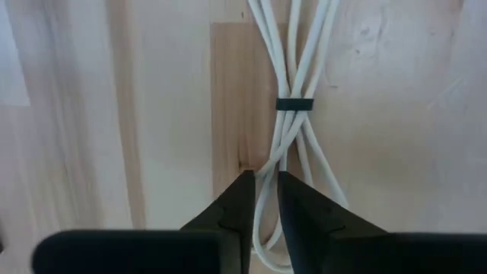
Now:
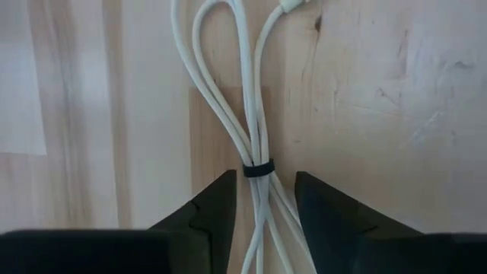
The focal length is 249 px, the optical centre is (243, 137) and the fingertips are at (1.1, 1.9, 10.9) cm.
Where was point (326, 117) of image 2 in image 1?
[368, 60]
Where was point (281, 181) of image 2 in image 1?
[312, 128]
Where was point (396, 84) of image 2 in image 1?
[449, 20]
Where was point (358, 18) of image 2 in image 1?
out of view
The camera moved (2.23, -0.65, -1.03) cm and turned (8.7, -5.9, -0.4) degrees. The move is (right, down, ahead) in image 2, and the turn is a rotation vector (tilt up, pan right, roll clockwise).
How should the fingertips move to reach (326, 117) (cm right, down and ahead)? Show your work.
Match in image 1: (368, 60)
Lens distortion: small
Without the rotation = (368, 60) rotated by (-8.7, 5.9, 0.4) degrees = (397, 98)
Parallax in x = 397 − 326 = 71 px
Pixels from centre = 397 − 243 = 154 px
Depth = (focal length × move right − pixels from centre × move ahead) ÷ parallax = (249 × 2.23 − 154 × (-1.03)) ÷ 71 = (555.27 − (-158.62)) ÷ 71 = 713.89 ÷ 71 = 10.1 cm
Right of the camera = (x − centre x) × depth ÷ focal length = (326 − 243) × 10.1 ÷ 249 = 3.4 cm
Down from the camera = (y − centre y) × depth ÷ focal length = (117 − 137) × 10.1 ÷ 249 = -0.8 cm
Offset = (right, down, depth) − fingertips = (3.4, -0.8, 10.1) − (1.1, 1.9, 10.9) = (2.3, -2.7, -0.8) cm
Between the fingers? no
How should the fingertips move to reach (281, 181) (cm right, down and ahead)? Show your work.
Match in image 1: (312, 128)
Lens distortion: small
Without the rotation = (312, 128) rotated by (-8.7, 5.9, 0.4) degrees = (341, 167)
Parallax in x = 341 − 281 = 60 px
Pixels from centre = 341 − 243 = 98 px
Depth = (focal length × move right − pixels from centre × move ahead) ÷ parallax = (249 × 2.23 − 98 × (-1.03)) ÷ 60 = (555.27 − (-100.94)) ÷ 60 = 656.21 ÷ 60 = 10.9 cm
Right of the camera = (x − centre x) × depth ÷ focal length = (281 − 243) × 10.9 ÷ 249 = 1.7 cm
Down from the camera = (y − centre y) × depth ÷ focal length = (181 − 137) × 10.9 ÷ 249 = 1.9 cm
Offset = (right, down, depth) − fingertips = (1.7, 1.9, 10.9) − (1.1, 1.9, 10.9) = (0.6, 0.0, 0.0) cm
Between the fingers? yes
